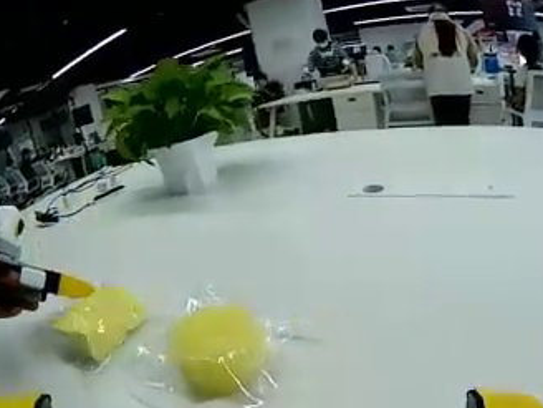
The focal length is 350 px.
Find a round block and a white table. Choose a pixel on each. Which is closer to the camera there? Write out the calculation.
Round block: at (217, 345), depth ≈ 26.3 cm
White table: at (523, 267), depth ≈ 29.6 cm
Depths: 26.3 < 29.6
Closer to the camera: round block
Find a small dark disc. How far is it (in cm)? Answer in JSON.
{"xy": [371, 189], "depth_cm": 58.9}
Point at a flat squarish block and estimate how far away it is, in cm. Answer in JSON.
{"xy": [101, 322], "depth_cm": 33.4}
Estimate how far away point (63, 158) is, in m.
5.177
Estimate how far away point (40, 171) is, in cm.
502.5
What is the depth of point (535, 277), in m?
0.277
